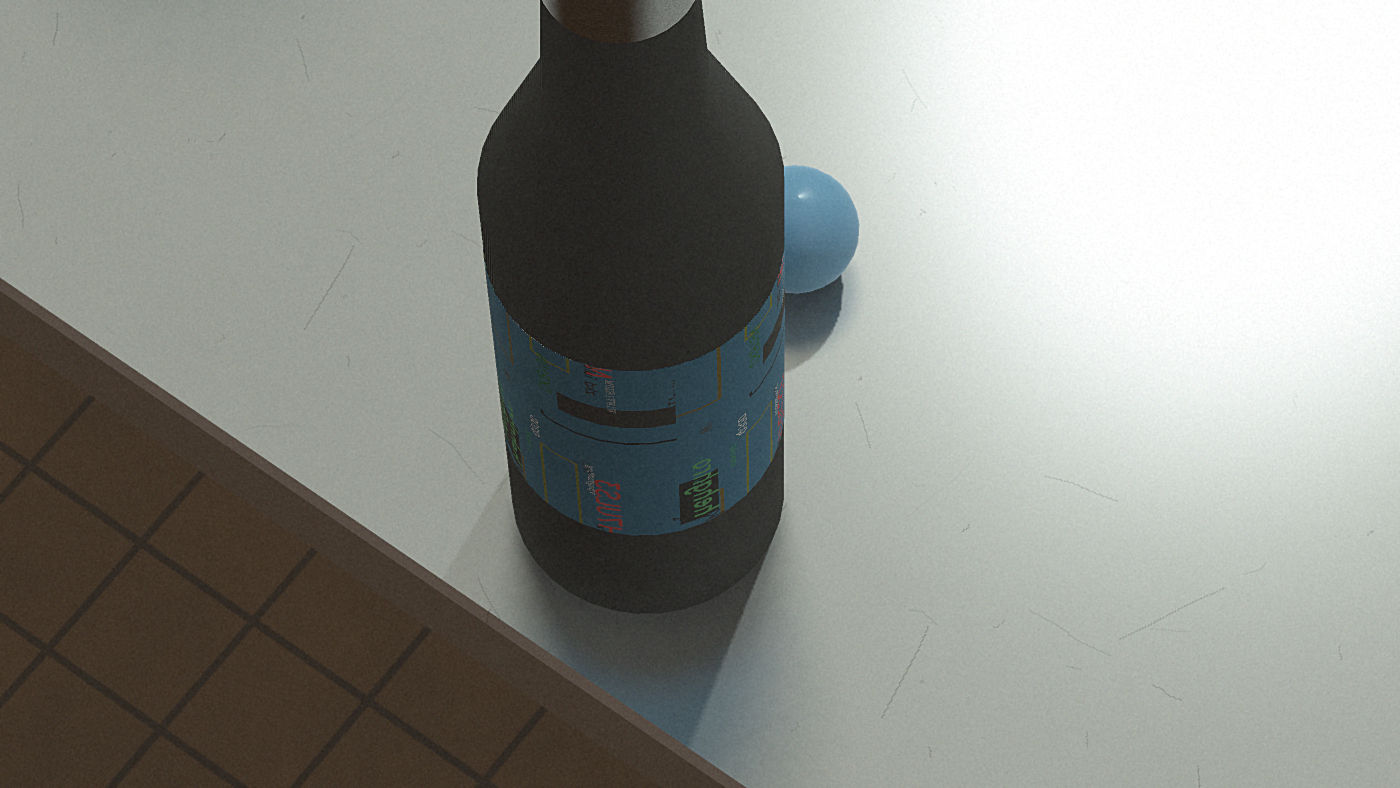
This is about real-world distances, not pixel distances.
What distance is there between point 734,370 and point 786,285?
0.358ft

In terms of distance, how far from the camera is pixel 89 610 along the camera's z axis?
6.386 feet

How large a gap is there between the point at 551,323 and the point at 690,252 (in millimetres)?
36

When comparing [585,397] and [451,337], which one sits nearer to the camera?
[585,397]

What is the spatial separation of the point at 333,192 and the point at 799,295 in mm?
109

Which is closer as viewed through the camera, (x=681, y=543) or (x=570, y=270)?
(x=570, y=270)

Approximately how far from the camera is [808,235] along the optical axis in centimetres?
106.2

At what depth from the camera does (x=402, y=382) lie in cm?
107.6

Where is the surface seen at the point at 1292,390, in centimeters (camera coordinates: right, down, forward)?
(13.1, -0.1, 107.2)

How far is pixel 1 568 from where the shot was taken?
1956 millimetres

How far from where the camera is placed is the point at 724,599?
3.448ft

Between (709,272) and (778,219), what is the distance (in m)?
0.021

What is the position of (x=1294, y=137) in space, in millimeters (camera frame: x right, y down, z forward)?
(135, -58, 1101)

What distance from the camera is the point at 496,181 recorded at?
3.046ft

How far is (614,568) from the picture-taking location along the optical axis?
1.031m

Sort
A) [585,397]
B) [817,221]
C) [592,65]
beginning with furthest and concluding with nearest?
[817,221] → [585,397] → [592,65]

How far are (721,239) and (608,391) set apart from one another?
50mm

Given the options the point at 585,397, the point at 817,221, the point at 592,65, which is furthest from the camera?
the point at 817,221

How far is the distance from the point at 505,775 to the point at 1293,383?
0.877 meters

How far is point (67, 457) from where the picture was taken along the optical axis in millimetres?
1978

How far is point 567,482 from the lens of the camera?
3.284 ft

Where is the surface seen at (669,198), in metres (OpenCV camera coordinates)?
(-0.006, -0.037, 0.908)
